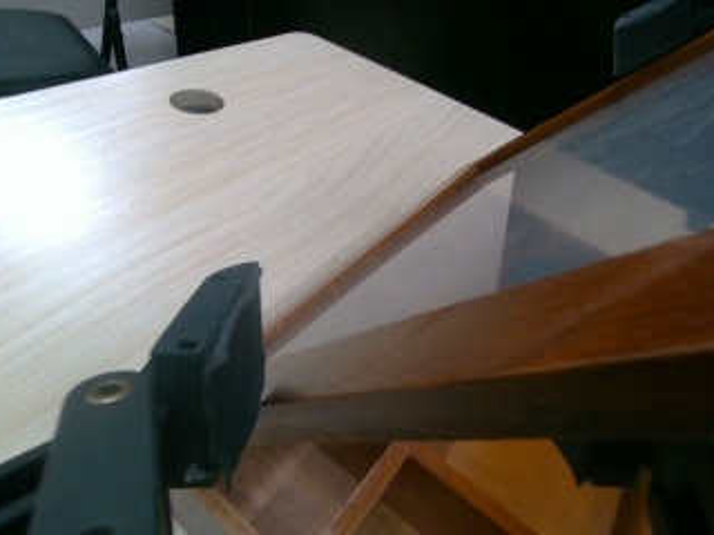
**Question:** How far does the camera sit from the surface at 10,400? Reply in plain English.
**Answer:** I'd say 216 mm.

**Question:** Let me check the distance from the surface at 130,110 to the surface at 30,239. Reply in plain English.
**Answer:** About 175 mm, straight-line.

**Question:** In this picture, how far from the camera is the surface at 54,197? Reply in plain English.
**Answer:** Maybe 317 mm.

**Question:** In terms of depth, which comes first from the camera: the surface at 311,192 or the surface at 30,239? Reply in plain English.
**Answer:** The surface at 30,239, by the look of it.

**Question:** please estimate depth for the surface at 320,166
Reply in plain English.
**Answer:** Close to 410 mm.

